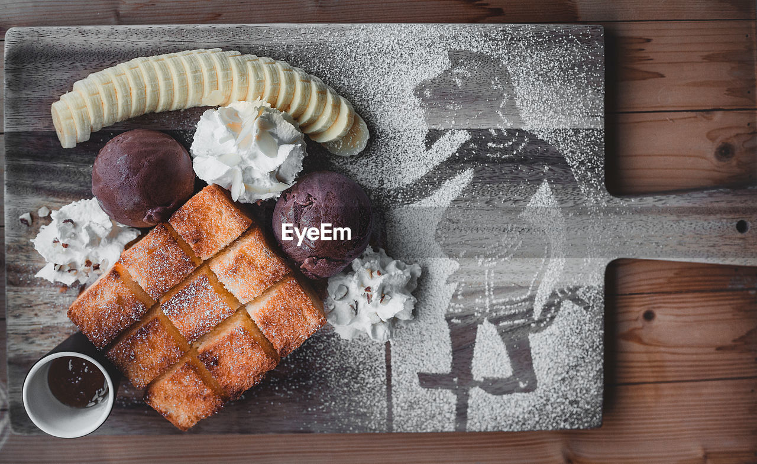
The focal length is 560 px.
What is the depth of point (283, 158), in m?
0.29
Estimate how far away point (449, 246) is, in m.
0.34
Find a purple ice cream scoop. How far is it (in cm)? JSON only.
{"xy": [318, 213], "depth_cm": 29.6}
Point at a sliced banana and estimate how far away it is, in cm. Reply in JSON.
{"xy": [207, 89], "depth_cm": 30.8}
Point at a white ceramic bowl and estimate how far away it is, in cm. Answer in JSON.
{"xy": [58, 410], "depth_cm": 30.0}
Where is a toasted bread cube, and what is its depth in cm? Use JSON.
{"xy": [237, 355], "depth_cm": 30.5}
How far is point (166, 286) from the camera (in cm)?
30.6
